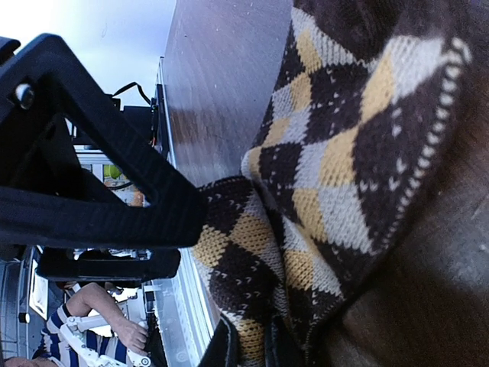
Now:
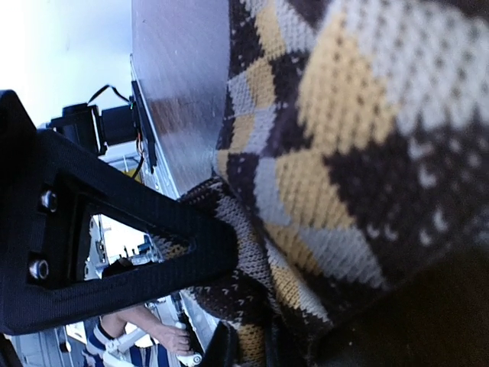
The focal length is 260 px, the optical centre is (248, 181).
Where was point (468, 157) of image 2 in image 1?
moved
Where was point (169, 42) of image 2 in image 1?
[206, 65]
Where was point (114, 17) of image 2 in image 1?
[154, 18]
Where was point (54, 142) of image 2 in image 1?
moved
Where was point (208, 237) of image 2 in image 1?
moved
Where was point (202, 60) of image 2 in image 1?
[235, 94]
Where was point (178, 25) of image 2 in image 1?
[219, 55]
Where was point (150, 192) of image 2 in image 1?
moved
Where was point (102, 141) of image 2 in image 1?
hidden
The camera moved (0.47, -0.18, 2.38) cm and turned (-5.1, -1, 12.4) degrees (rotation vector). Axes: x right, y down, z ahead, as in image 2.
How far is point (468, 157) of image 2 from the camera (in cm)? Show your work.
Same point in image 1: it moved, so can't triangulate
Depth by eye ≈ 2.5 cm
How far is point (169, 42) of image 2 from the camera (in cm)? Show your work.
Same point in image 1: (206, 65)
Lens distortion: too large to triangulate
Depth by eye ≈ 15.4 cm
